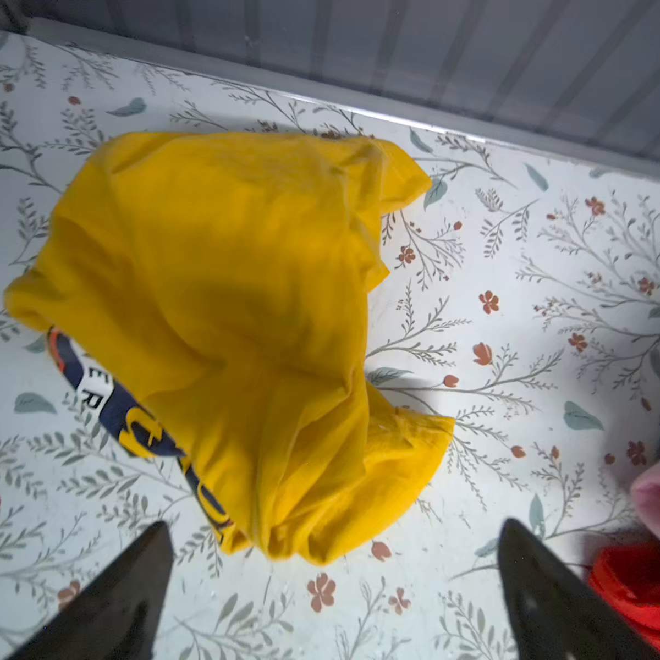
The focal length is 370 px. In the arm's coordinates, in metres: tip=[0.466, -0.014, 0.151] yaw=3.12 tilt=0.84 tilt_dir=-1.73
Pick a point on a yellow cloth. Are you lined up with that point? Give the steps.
Yellow cloth: pixel (207, 271)
Going straight down, the gripper lands at: (306, 517)
Error right in the picture ≈ -0.048 m
Error up in the picture ≈ 0.098 m
Picture right, in the arm's axes = (cos(yaw), sin(yaw)) = (cos(3.12), sin(3.12)) = (-1.000, 0.022)
Picture up, in the arm's axes = (-sin(yaw), cos(yaw)) = (-0.022, -1.000)
Move = error right * picture right + error up * picture up = -0.048 * (-1.000, 0.022) + 0.098 * (-0.022, -1.000) = (0.046, -0.099) m
New position = tip + move = (0.466, -0.014) + (0.046, -0.099) = (0.512, -0.113) m
Length of the move = sqrt(0.046^2 + (-0.099)^2) = 0.109 m
Lined up (within 0.02 m)? 0.109 >= 0.02, so no
